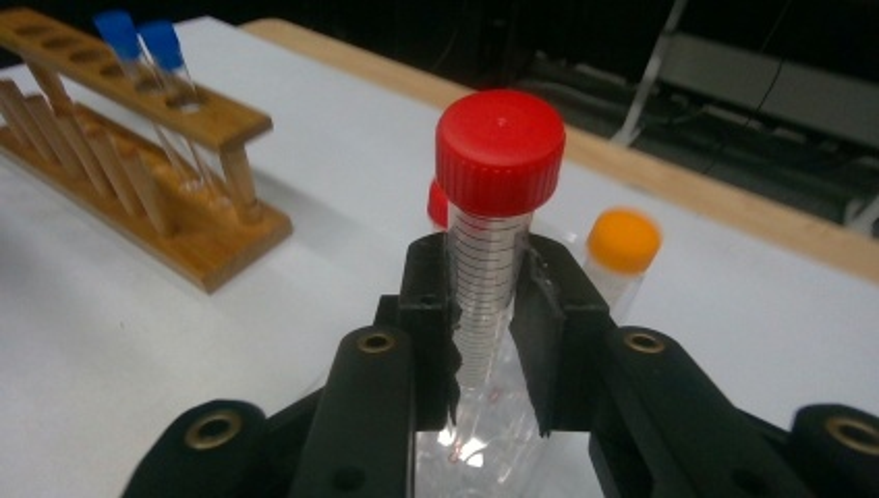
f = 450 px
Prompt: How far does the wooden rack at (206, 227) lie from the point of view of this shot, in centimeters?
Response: 27.7

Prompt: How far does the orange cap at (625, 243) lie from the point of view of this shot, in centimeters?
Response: 13.8

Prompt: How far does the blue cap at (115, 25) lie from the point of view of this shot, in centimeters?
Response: 22.8

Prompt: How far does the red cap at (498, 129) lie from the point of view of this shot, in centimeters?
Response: 5.9

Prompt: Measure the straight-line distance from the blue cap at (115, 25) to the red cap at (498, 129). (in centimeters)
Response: 26.1

